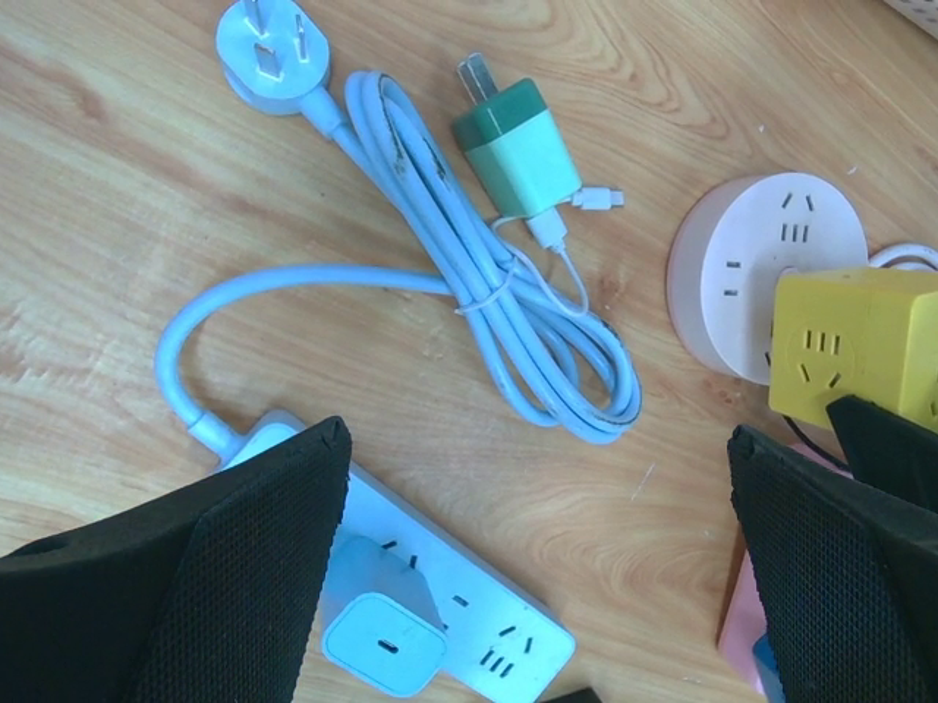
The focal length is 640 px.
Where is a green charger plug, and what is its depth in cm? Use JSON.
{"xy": [507, 135], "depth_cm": 22.5}
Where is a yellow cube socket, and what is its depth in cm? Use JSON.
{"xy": [883, 333], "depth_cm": 22.1}
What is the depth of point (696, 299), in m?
0.283
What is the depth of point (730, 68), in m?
0.300
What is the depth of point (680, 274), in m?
0.291
